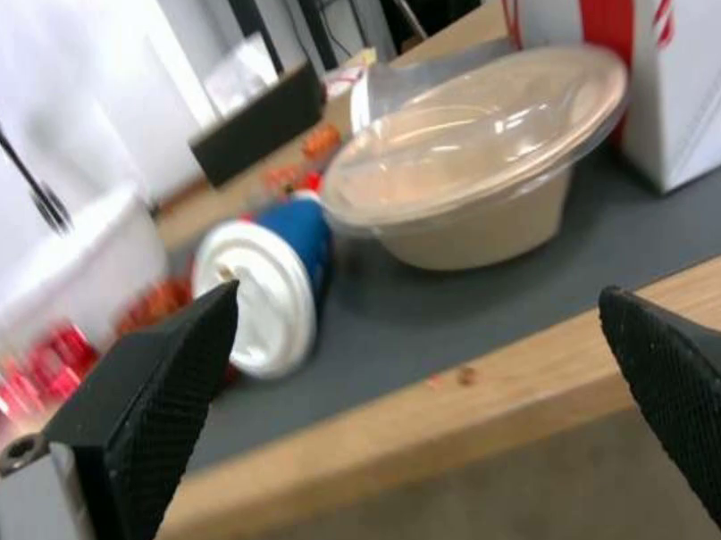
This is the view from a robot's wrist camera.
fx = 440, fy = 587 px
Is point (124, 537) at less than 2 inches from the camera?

no

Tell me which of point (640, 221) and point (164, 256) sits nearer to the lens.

point (640, 221)

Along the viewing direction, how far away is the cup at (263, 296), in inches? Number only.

11.7

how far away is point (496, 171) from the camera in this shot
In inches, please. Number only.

9.4

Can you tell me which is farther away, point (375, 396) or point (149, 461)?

point (375, 396)

